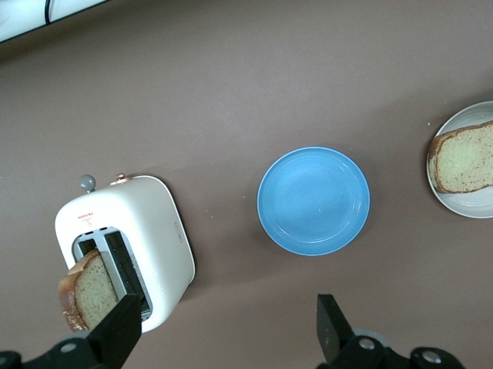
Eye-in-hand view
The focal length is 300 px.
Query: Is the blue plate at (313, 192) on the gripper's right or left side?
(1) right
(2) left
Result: (1)
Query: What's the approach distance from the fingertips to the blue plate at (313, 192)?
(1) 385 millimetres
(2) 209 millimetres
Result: (1)
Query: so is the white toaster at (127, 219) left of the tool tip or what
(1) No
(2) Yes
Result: (2)
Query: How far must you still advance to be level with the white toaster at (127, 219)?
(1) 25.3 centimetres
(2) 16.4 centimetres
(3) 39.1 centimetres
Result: (1)
